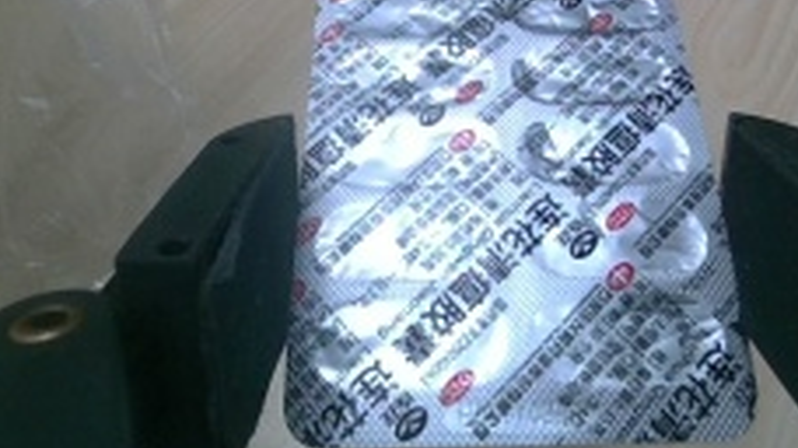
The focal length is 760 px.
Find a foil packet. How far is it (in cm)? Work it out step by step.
Position in the image: (516, 285)
Edge pixels: (302, 183), (712, 183)
Size in the image = 712 - 302 = 410 px
Physical size ≈ 5.2 cm
Depth = focal length * physical size / size in the image = 760 * 5.2 / 410 = 9.6 cm
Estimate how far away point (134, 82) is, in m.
0.143
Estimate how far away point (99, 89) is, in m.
0.141
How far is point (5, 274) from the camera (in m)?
0.161
